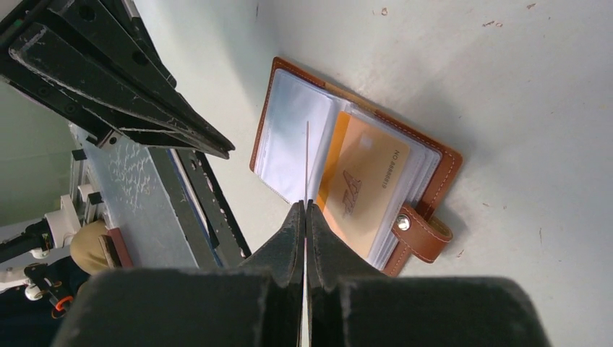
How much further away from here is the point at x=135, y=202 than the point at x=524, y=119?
420 mm
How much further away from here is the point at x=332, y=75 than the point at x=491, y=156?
55 mm
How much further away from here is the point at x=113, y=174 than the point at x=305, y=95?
402 mm
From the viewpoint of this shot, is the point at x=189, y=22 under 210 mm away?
no
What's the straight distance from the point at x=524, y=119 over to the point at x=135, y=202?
595 mm
